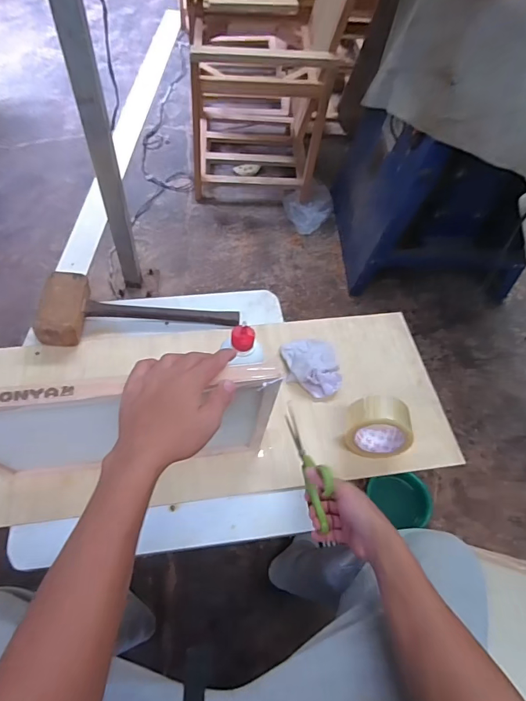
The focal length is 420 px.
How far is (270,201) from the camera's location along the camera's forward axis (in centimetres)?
180.0

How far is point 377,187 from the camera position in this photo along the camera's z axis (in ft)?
4.65

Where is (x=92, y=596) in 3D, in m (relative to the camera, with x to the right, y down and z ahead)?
(-0.122, 0.176, 0.274)

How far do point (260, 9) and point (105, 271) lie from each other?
3.805 ft

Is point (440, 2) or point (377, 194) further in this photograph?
point (377, 194)

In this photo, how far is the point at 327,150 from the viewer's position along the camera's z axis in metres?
2.23

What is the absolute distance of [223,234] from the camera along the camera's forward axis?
1.70 m

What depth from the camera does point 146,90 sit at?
7.381ft

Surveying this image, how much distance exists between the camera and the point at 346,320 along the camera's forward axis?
0.87m

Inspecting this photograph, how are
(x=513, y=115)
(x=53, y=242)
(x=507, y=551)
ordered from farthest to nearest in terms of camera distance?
1. (x=53, y=242)
2. (x=507, y=551)
3. (x=513, y=115)

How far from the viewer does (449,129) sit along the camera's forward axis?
42.47 inches

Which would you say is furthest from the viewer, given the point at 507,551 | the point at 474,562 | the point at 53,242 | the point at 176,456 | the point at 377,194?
the point at 53,242

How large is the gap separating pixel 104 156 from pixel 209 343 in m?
0.61

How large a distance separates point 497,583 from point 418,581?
2.299 ft

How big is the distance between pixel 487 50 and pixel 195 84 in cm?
87.6

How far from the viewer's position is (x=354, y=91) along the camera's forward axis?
76.97 inches

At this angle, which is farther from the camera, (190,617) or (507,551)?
(507,551)

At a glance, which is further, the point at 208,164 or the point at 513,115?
the point at 208,164

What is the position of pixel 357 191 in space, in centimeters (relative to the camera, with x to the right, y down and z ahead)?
(32.9, -55.9, 156.2)

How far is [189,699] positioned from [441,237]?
1421 mm

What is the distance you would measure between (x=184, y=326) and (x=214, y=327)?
0.06 meters

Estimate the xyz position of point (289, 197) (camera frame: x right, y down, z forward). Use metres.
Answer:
(0.101, -0.626, 1.791)

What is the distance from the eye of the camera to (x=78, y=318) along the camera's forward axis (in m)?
0.79
